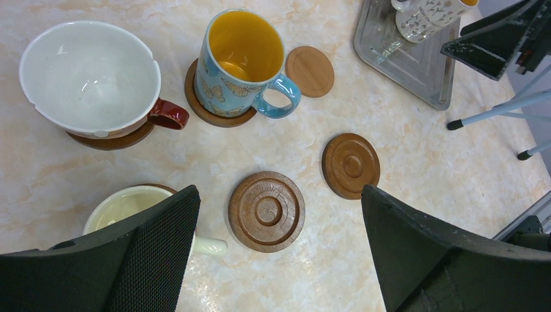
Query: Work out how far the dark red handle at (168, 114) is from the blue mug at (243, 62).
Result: 0.140 metres
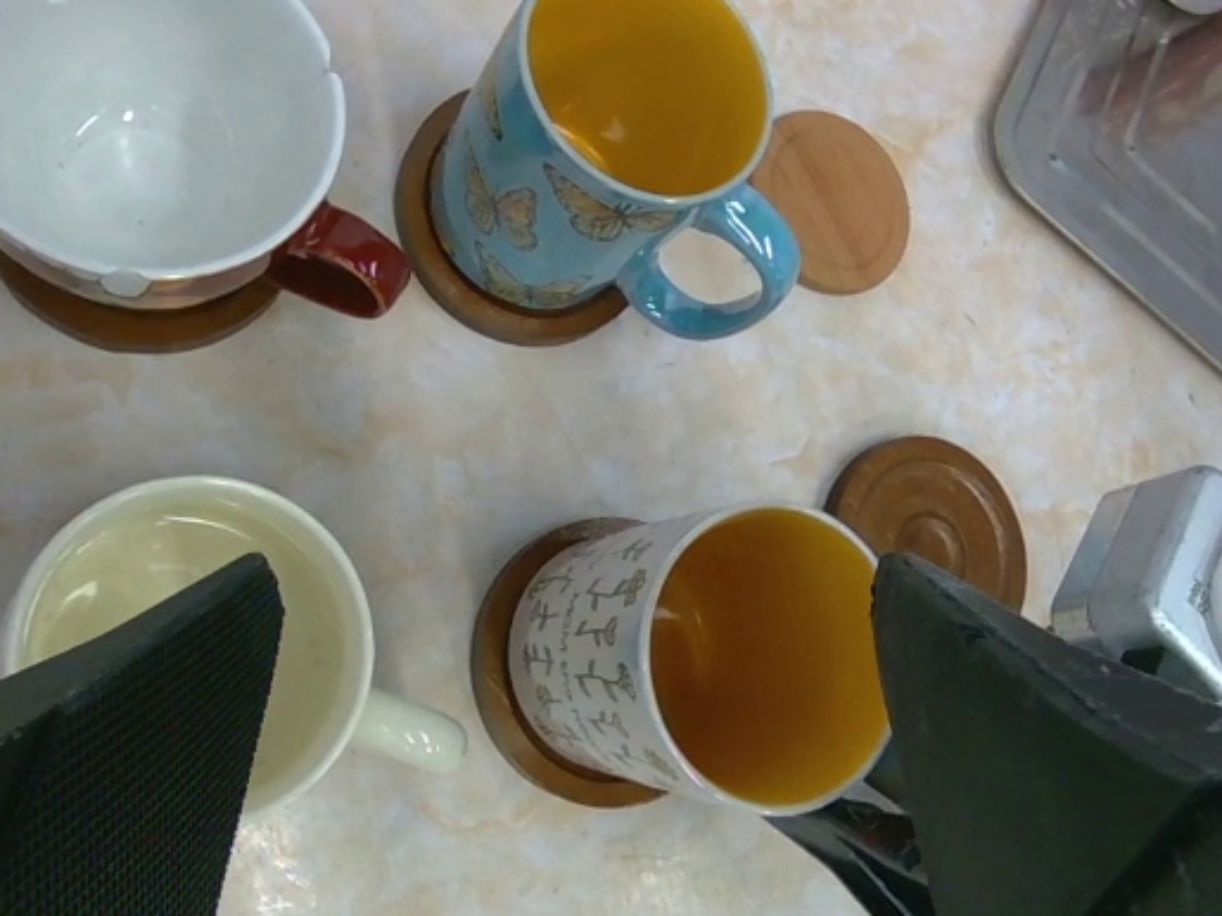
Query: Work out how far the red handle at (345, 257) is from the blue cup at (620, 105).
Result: 0.122 metres
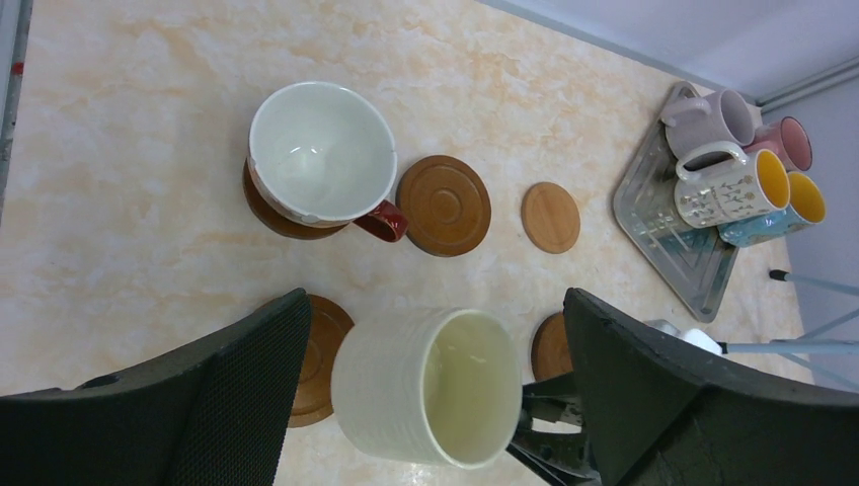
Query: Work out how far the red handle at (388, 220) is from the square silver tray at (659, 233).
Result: 0.469 metres
